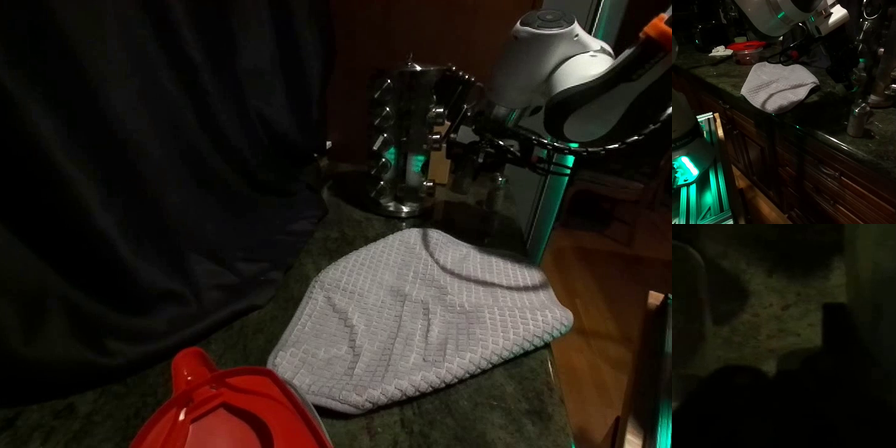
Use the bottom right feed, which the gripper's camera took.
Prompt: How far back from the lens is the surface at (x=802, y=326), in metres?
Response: 0.322m

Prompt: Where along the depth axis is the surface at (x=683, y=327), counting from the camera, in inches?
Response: 8.8in

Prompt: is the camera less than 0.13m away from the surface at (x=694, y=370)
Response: no

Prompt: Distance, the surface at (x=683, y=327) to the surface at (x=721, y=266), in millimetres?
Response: 58mm

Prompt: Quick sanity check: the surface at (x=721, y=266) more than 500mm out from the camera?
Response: no

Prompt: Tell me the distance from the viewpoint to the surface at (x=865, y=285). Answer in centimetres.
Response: 14.3cm

